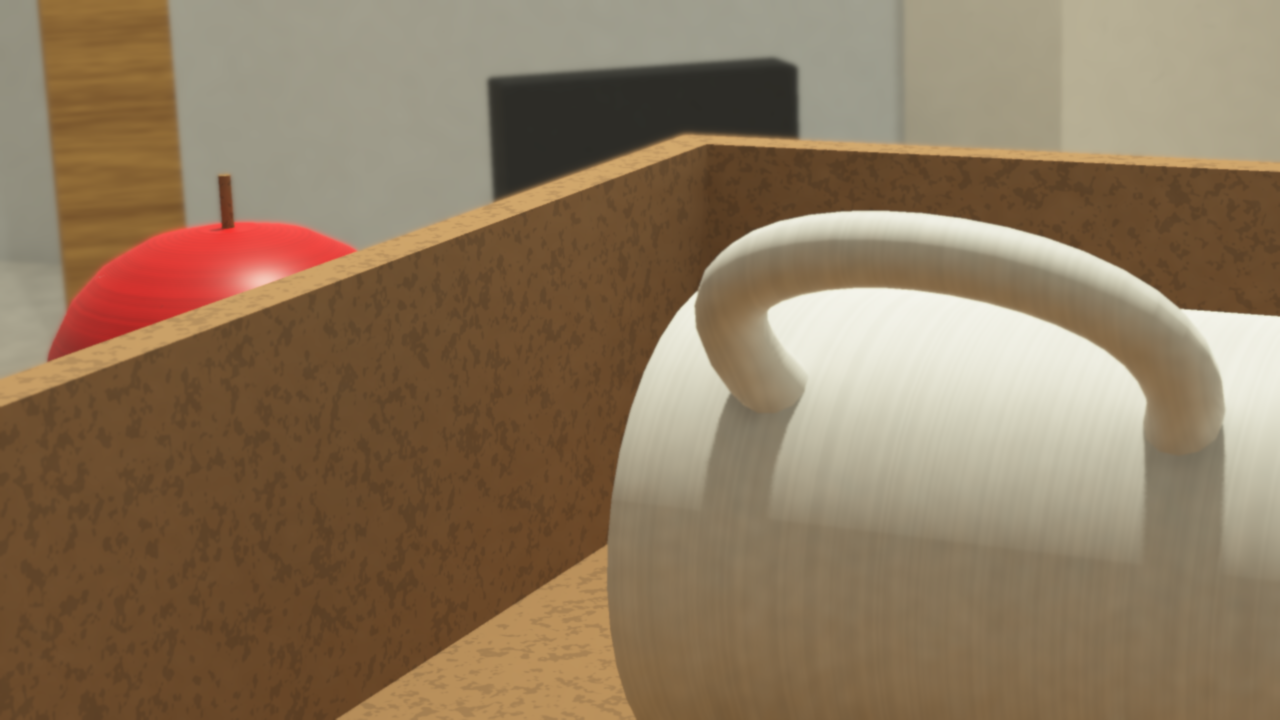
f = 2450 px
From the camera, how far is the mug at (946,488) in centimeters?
32.7 centimeters
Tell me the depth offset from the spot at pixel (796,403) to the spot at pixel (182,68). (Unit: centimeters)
389.1 centimeters
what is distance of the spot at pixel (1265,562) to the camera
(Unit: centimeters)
30.7 centimeters
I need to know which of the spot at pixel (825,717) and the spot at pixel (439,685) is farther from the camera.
The spot at pixel (439,685)
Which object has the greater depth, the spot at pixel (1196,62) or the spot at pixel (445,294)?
The spot at pixel (1196,62)
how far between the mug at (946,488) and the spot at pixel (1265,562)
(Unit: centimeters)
4.3 centimeters
